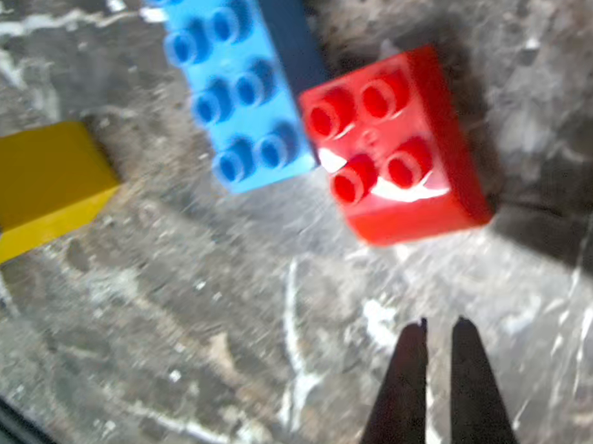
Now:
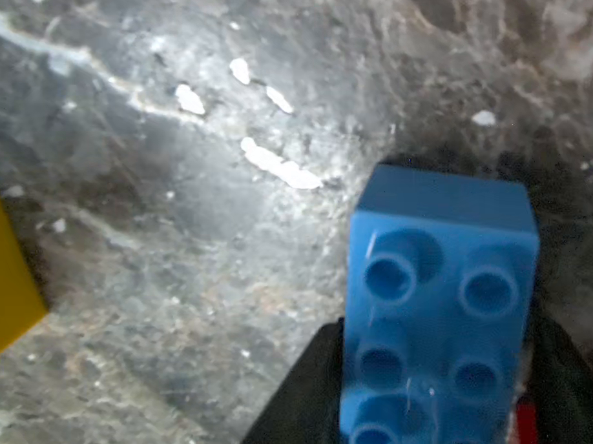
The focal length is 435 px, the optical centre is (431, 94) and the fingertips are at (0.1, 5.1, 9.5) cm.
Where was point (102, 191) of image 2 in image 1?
[111, 88]
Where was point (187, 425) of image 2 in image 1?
[203, 230]
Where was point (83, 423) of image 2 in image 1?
[163, 257]
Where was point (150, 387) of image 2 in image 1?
[177, 210]
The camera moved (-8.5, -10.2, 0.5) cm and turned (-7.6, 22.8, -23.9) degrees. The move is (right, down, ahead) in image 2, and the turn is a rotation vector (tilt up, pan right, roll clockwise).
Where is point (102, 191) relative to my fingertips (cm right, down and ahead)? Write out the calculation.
Match in image 1: (111, 88)
Lens distortion: small
With the camera's turn undone = (111, 88) rotated by (7.6, -22.8, 23.9) degrees = (-244, -250)
Shift in y = -250 - 191 = -441 px
Pixels from centre = -250 - 94 = -344 px
Depth = (focal length * move down - pixels from centre * move ahead) / shift = (435 * (-10.2) - (-344) * 0.5) / (-441) = (-4437 - (-172)) / (-441) = -4265 / (-441) = 9.7 cm
Right of the camera ~ -7.3 cm
Down from the camera ~ 2.0 cm
From the fingertips = (right, down, depth) - fingertips = (-7.3, 2.0, 9.7) - (0.1, 5.1, 9.5) = (-7.4, -3.1, 0.2) cm
Between the fingers? no
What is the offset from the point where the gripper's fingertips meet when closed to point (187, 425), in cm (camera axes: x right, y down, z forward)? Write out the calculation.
Match in image 1: (203, 230)
Lens distortion: small
With the camera's turn undone = (203, 230) rotated by (7.6, -22.8, 23.9) degrees = (-126, 24)
Shift in y = 24 - 425 = -401 px
Pixels from centre = 24 - 94 = -70 px
Depth = (focal length * move down - pixels from centre * move ahead) / shift = (435 * (-10.2) - (-70) * 0.5) / (-401) = (-4437 - (-35)) / (-401) = -4402 / (-401) = 11.0 cm
Right of the camera ~ -6.2 cm
Down from the camera ~ 7.8 cm
From the fingertips = (right, down, depth) - fingertips = (-6.2, 7.8, 11.0) - (0.1, 5.1, 9.5) = (-6.3, 2.7, 1.5) cm
Between the fingers? no
